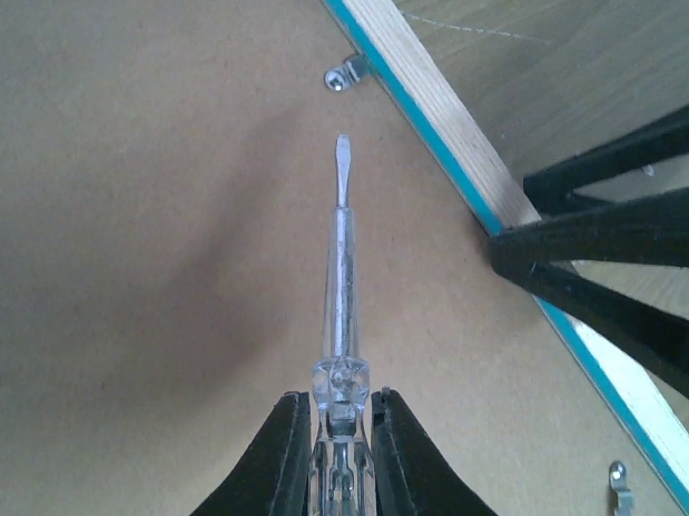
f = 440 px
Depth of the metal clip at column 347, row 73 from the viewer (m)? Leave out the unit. 0.15
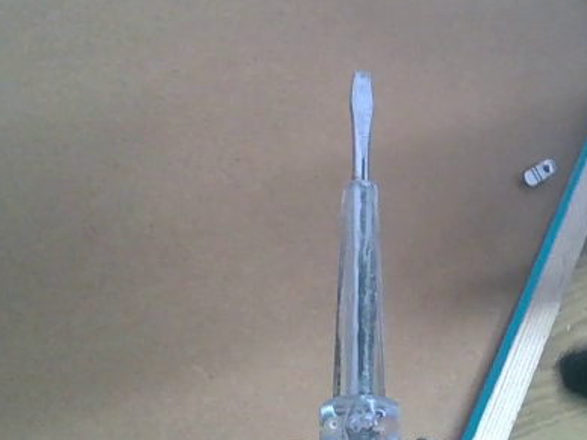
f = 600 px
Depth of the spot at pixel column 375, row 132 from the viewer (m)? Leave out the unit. 0.27
